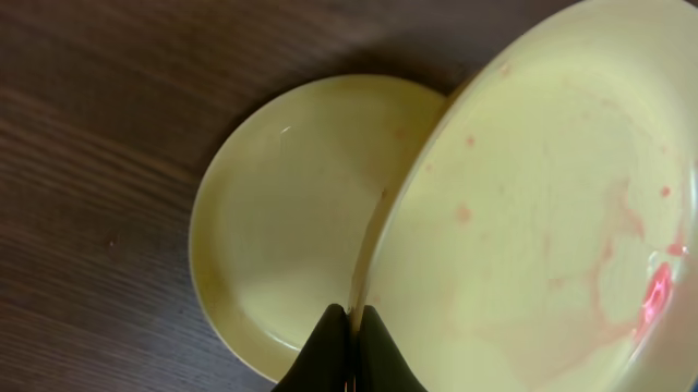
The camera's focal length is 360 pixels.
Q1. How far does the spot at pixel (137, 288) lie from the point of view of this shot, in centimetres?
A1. 20.6 cm

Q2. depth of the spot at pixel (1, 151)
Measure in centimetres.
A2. 18.3 cm

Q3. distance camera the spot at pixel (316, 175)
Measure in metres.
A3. 0.201 m

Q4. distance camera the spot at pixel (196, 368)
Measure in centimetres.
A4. 22.1 cm

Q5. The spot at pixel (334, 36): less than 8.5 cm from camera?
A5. no

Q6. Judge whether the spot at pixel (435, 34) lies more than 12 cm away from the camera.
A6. yes

